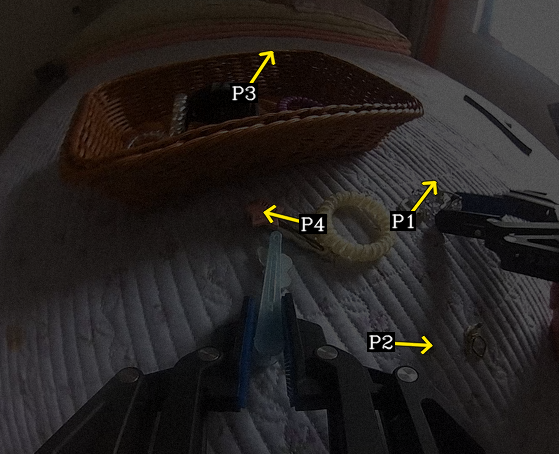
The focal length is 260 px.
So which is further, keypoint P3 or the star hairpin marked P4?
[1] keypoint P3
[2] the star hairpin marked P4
1
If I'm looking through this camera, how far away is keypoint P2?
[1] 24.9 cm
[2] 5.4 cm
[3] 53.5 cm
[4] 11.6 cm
4
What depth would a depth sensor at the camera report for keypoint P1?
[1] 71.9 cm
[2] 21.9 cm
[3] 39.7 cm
2
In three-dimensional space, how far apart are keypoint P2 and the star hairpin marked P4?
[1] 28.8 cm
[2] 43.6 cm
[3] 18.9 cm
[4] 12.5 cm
4
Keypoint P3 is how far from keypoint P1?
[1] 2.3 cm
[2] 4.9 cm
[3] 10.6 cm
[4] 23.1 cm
4
